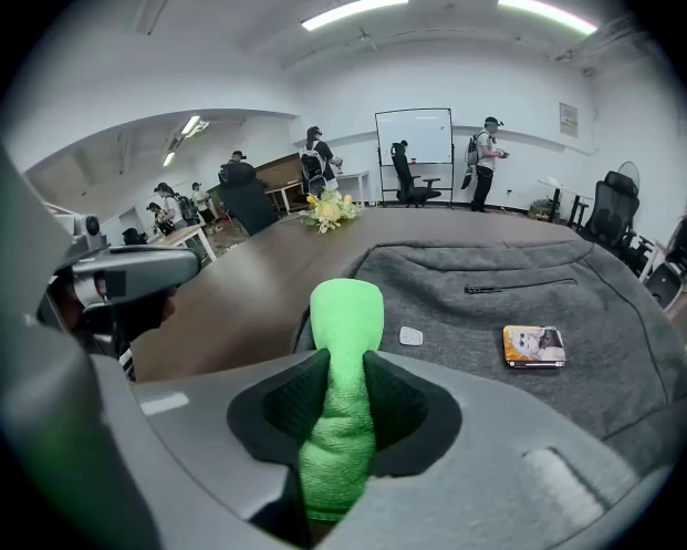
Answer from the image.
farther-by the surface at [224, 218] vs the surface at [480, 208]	7.2 feet
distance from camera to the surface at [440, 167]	7.3 feet
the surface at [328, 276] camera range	1.0 feet
